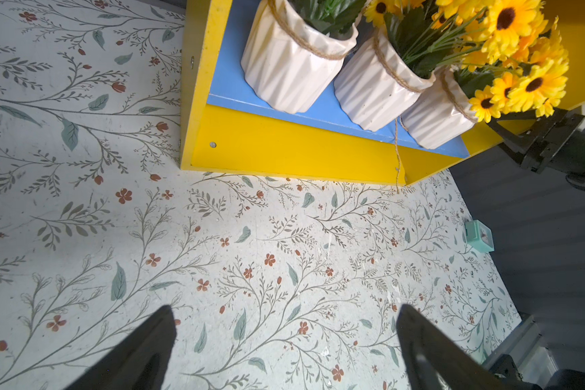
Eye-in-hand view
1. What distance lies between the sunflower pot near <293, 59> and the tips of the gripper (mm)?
It's 184mm.
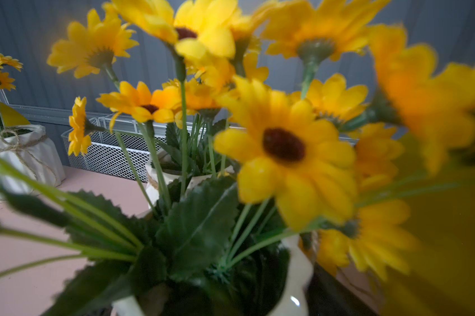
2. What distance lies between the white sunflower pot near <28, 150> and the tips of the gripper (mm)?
It's 297mm.
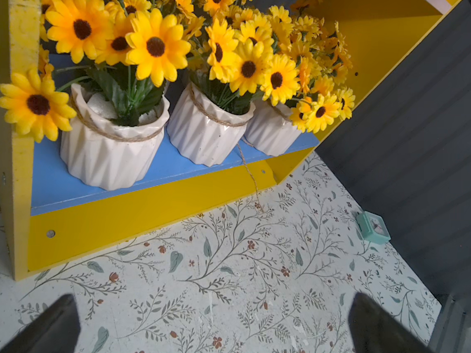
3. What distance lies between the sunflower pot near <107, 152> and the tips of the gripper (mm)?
It's 171mm.
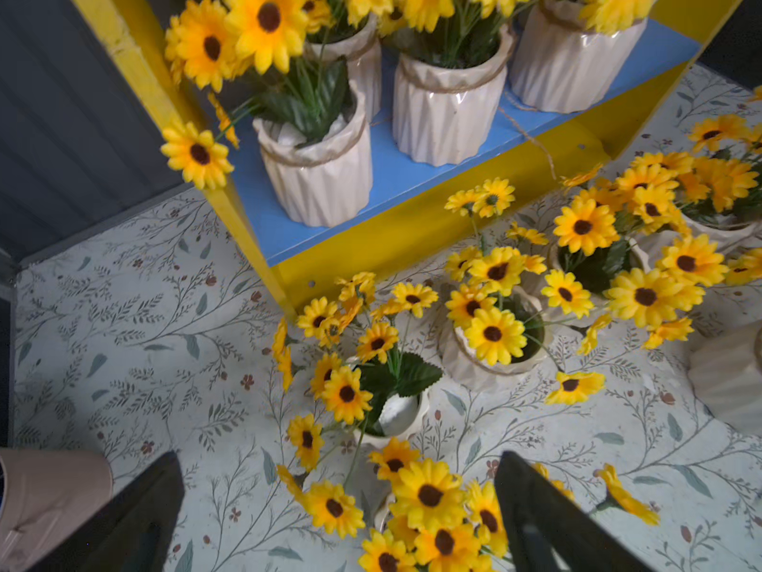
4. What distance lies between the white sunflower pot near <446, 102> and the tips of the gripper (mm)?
It's 256mm.
